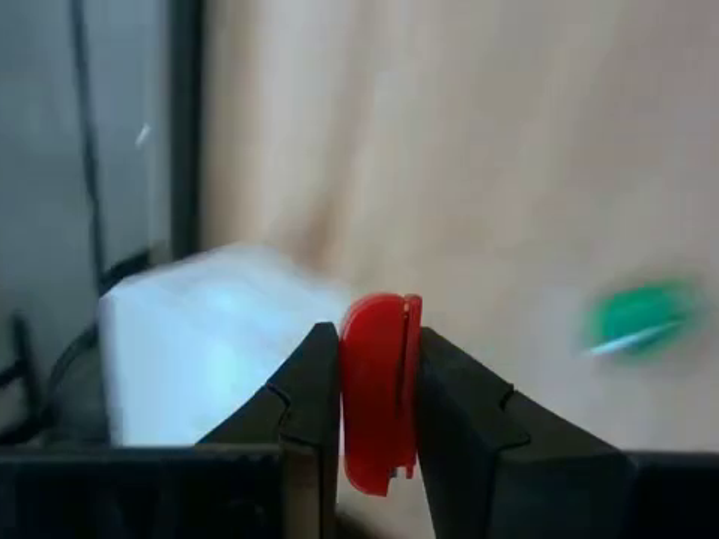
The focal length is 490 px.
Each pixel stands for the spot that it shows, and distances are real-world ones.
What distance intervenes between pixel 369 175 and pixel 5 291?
2806mm

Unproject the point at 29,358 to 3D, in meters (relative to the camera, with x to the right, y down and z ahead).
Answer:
(-1.820, 0.491, 2.543)

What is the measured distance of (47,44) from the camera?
5.052 feet

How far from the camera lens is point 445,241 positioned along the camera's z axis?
24.6 cm

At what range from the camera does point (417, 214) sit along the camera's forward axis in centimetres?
24.7

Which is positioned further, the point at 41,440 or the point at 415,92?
the point at 41,440

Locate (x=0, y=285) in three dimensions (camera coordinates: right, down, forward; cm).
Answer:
(-184.1, 8.0, 236.1)

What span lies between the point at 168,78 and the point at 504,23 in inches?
7.06

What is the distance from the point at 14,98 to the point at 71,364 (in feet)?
3.414

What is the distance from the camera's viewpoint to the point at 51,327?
2270 mm

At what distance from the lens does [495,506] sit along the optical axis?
0.059 meters

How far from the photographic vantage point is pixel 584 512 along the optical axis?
0.140 feet

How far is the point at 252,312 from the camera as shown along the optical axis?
23.8 cm

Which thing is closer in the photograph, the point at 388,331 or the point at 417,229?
the point at 388,331

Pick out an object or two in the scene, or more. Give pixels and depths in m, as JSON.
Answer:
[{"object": "white bin", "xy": [214, 352], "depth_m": 0.249}, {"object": "red staple remover", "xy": [379, 391], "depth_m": 0.097}]

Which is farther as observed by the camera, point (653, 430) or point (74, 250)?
point (74, 250)

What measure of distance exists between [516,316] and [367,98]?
129 millimetres

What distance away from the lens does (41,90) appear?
5.383ft
